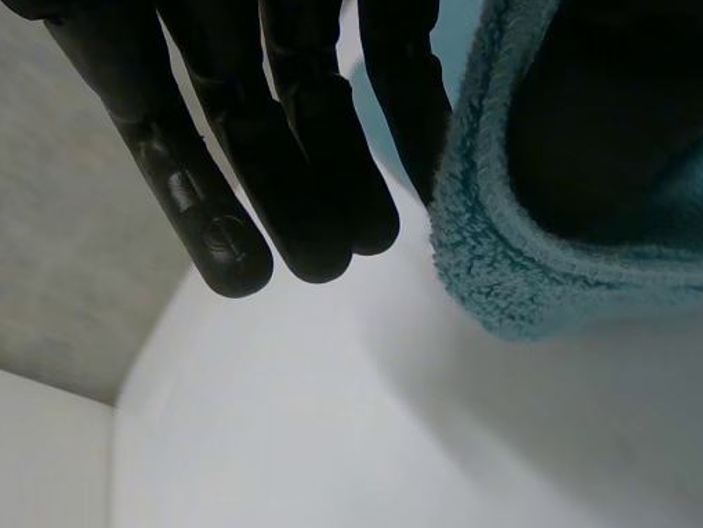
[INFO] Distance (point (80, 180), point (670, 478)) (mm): 610
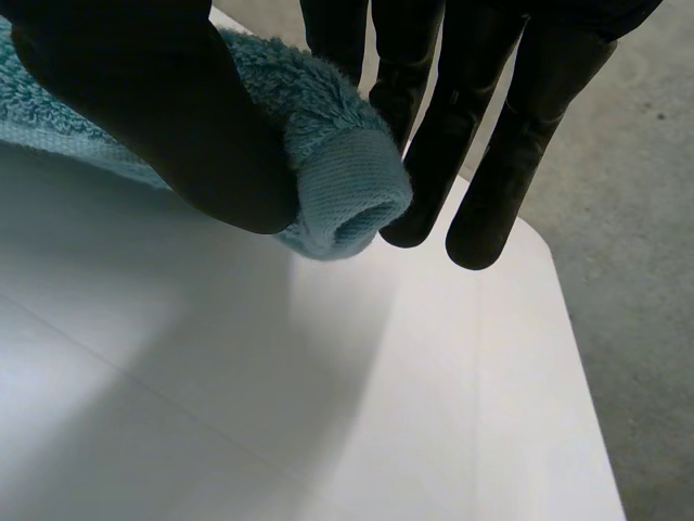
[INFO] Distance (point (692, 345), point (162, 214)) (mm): 813
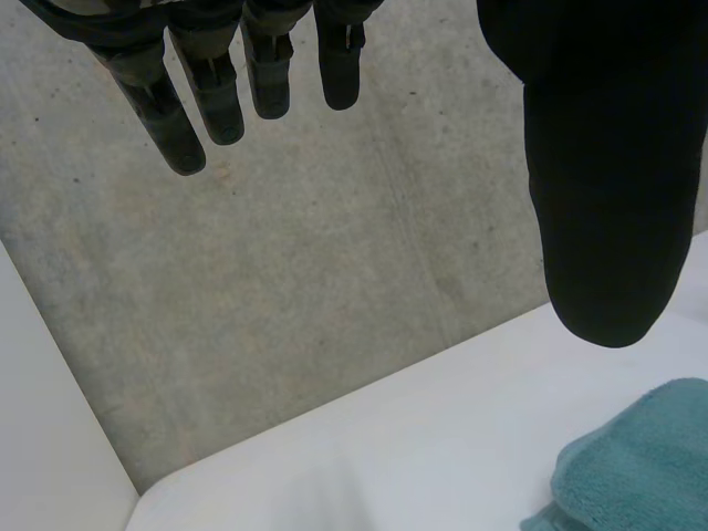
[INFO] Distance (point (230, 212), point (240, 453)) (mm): 375
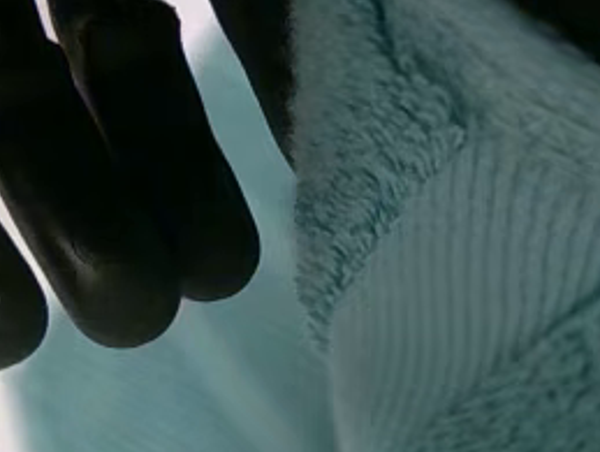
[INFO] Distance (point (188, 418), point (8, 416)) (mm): 137
